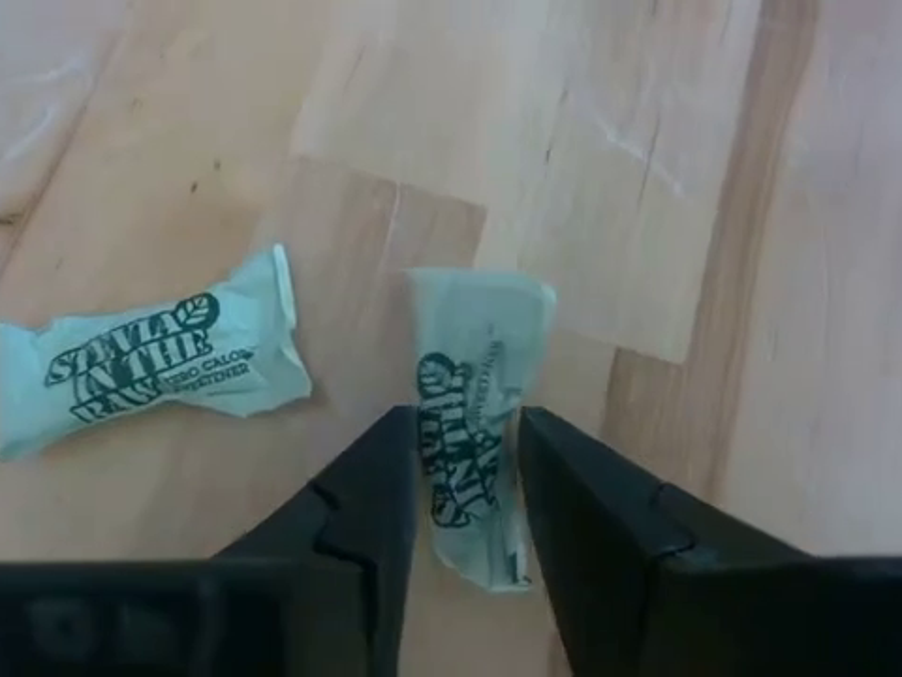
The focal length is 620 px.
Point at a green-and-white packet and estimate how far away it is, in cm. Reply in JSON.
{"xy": [483, 311], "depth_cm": 10.9}
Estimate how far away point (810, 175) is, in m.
0.12
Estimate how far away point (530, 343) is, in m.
0.11
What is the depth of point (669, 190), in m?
0.12
